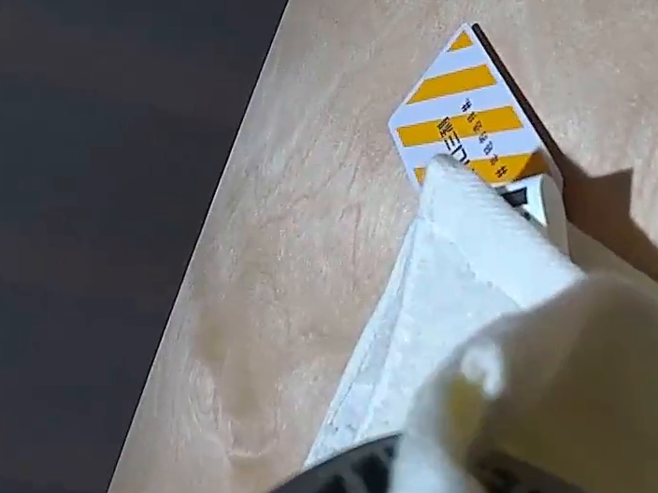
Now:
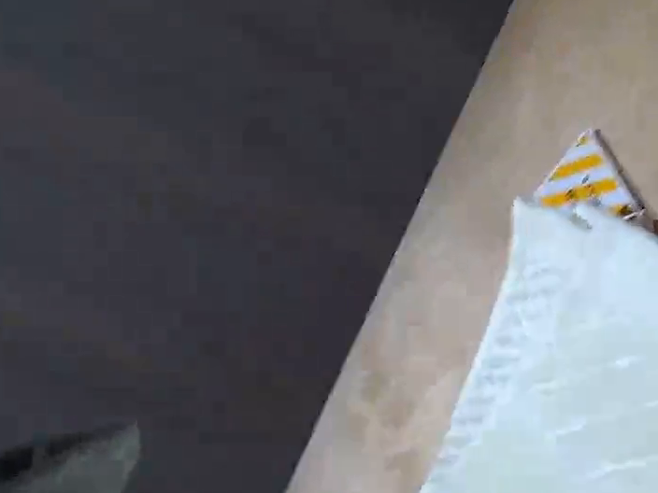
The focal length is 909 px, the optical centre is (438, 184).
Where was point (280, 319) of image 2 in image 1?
[114, 189]
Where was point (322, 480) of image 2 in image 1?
[159, 460]
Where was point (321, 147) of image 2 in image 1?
out of view
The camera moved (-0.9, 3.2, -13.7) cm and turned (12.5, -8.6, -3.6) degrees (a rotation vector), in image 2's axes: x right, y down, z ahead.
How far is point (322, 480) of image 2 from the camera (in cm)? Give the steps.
In image 1: (159, 460)
Lens distortion: small
Without the rotation = (159, 460) rotated by (-12.5, 8.6, 3.6) degrees = (261, 665)
Shift in y = 665 − 480 = 185 px
Pixels from centre = 665 − 184 = 481 px
Depth = (focal length × move down − pixels from centre × move ahead) / shift = (909 × 3.2 − 481 × (-13.7)) / 185 = (2908.8 − (-6589.7)) / 185 = 9498.5 / 185 = 51.3 cm
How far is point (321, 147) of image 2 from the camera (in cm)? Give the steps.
In image 1: out of view, so can't triangulate
Estimated depth ≈ 103.8 cm
